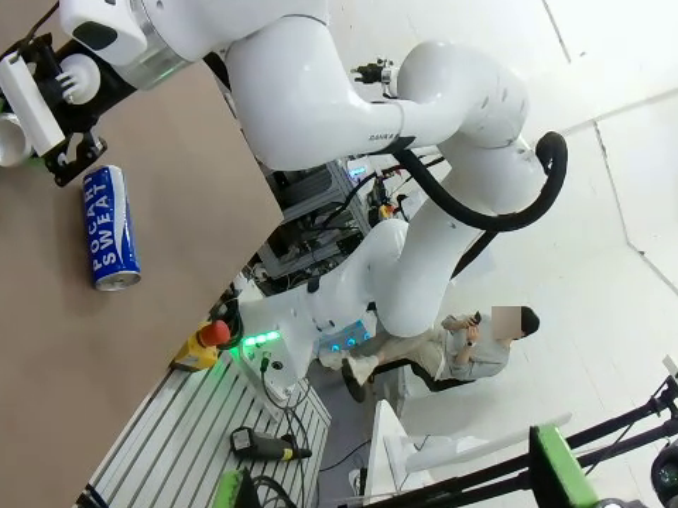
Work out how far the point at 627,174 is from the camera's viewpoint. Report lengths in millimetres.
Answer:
Approx. 3876 millimetres.
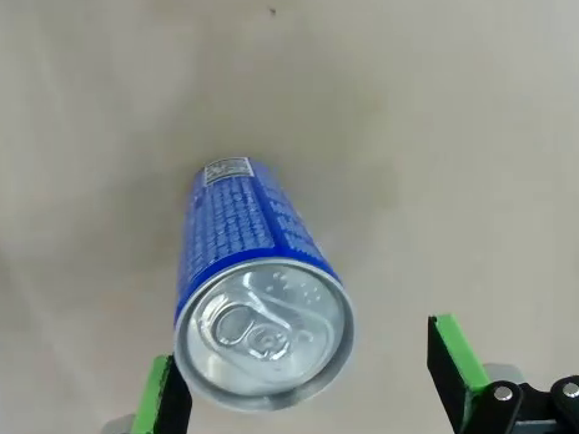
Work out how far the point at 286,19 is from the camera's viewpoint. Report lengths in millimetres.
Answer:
Approx. 216 millimetres.
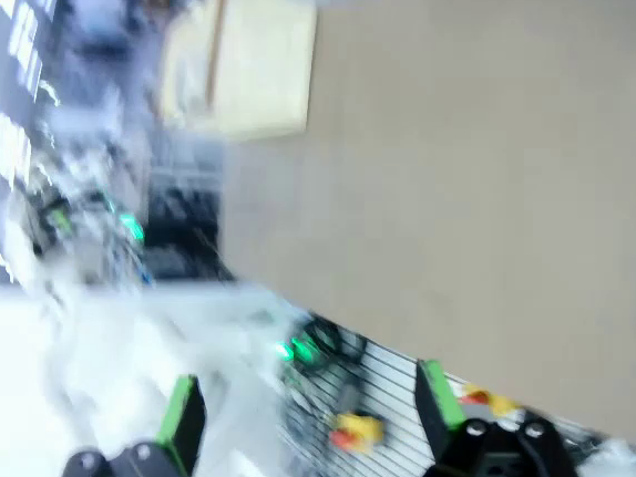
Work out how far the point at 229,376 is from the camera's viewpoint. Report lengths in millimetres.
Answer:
Approx. 913 millimetres.
